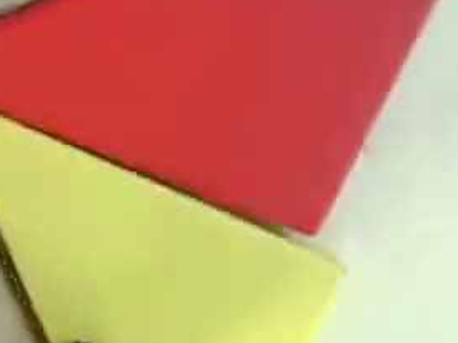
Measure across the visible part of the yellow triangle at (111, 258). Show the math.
True size ≈ 2.9 cm
Opposite edges: (73, 341), (148, 179)
Apparent size = sqrt((148 - 73)^2 + (341 - 179)^2) = 179 px
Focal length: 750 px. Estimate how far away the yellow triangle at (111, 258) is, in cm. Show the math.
Distance = focal length * true size / apparent size = 750 * 2.9 / 179 = 12.2 cm
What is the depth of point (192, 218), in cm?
11.3
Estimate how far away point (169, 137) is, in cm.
11.1
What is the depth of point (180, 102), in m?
0.11
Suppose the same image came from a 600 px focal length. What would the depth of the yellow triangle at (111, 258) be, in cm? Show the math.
Distance = focal length * true size / apparent size = 600 * 2.9 / 179 = 9.7 cm
